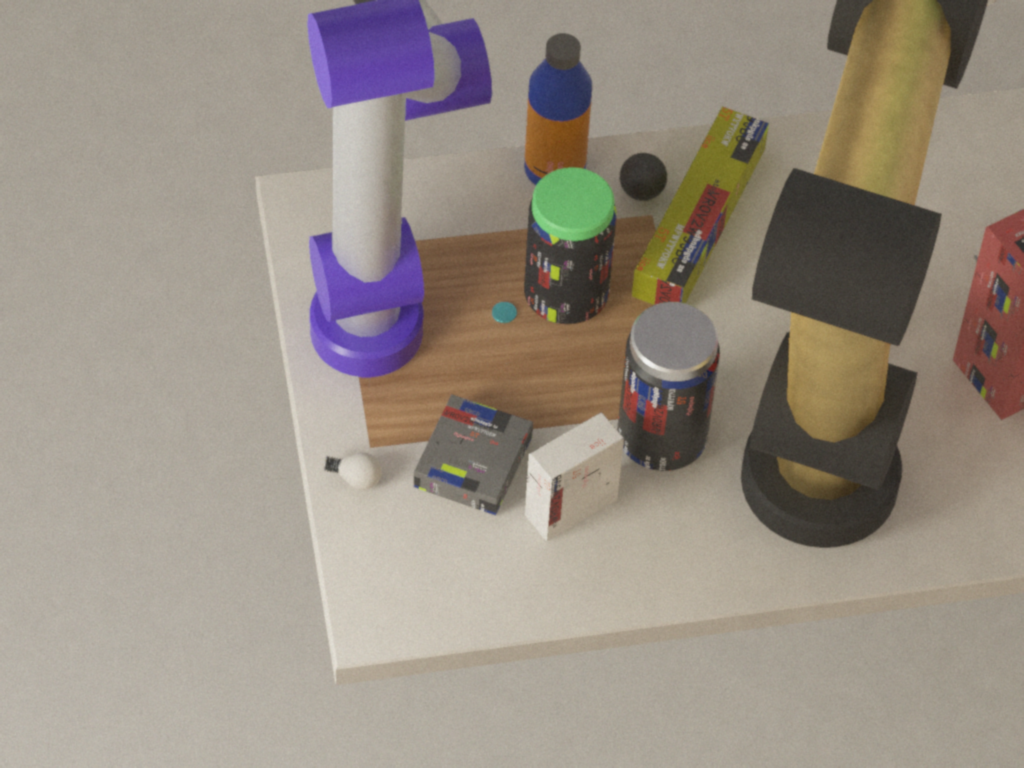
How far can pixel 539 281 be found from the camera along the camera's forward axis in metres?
2.792

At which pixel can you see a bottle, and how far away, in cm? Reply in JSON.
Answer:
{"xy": [558, 110], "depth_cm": 282.2}

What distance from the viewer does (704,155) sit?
9.496ft

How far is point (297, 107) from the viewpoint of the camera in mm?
3808

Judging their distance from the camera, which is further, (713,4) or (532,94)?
(713,4)

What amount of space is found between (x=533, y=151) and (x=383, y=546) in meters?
0.403

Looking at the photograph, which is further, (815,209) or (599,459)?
(599,459)

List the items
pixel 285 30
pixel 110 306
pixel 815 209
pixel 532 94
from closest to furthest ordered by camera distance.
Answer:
pixel 815 209
pixel 532 94
pixel 110 306
pixel 285 30

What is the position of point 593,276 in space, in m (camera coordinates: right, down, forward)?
(0.069, -0.091, 2.779)

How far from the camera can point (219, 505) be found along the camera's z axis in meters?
3.498

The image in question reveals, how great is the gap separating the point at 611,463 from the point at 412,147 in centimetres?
117.0

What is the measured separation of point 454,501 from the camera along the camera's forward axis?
272.7 cm

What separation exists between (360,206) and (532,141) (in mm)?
302

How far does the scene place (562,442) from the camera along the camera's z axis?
8.703 feet

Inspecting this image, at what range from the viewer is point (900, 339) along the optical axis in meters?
2.340

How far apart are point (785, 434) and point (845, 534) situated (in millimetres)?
122

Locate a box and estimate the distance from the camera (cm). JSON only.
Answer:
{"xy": [573, 476], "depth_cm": 265.2}

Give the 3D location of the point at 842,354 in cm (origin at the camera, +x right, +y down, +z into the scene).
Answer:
(24.4, -2.2, 242.4)

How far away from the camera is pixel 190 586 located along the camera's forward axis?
3441 millimetres
